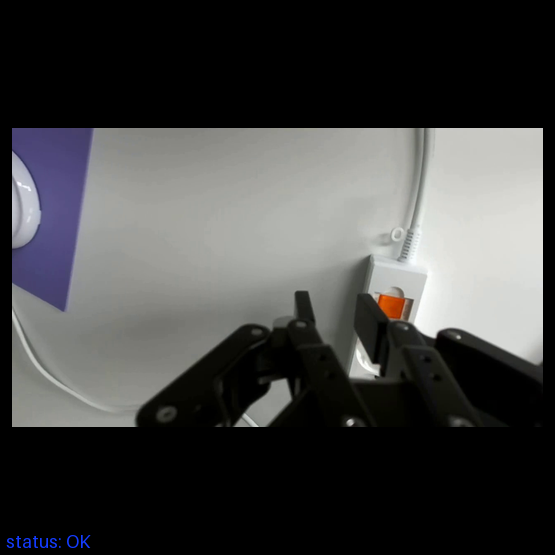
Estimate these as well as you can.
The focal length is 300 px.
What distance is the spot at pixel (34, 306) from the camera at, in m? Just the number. 0.446
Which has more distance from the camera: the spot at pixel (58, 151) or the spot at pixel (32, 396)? spot at pixel (32, 396)
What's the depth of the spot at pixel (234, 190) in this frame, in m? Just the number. 0.318
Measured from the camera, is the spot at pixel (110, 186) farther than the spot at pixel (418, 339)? yes
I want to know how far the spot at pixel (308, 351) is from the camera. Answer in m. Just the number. 0.102
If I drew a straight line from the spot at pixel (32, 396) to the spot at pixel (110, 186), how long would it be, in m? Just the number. 0.403
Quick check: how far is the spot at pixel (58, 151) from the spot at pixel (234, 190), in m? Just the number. 0.227
